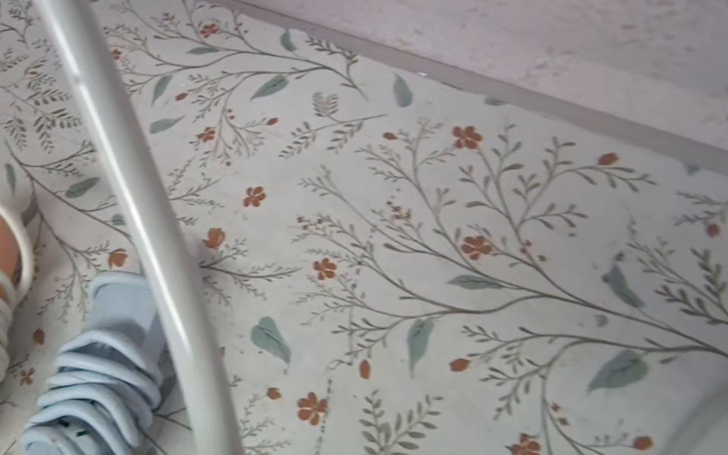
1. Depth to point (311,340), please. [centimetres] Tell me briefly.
The estimated depth of point (311,340) from the camera is 30.7 centimetres.
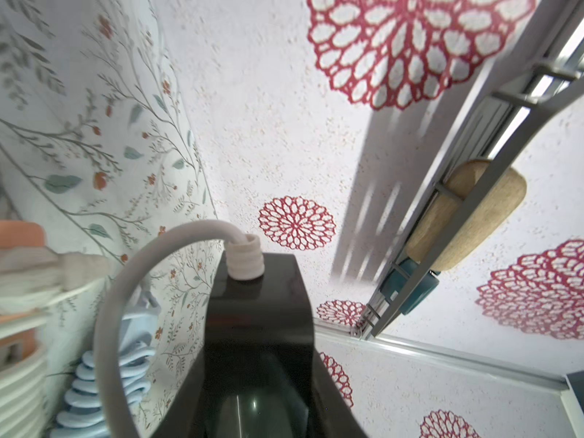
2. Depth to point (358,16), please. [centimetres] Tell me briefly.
The estimated depth of point (358,16) from the camera is 27.1 centimetres.
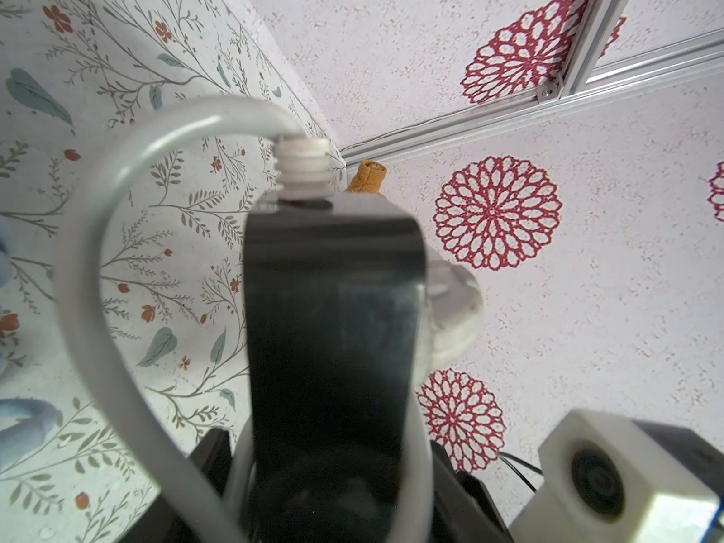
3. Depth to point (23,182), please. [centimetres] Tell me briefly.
The estimated depth of point (23,182) from the camera is 13.1 centimetres.
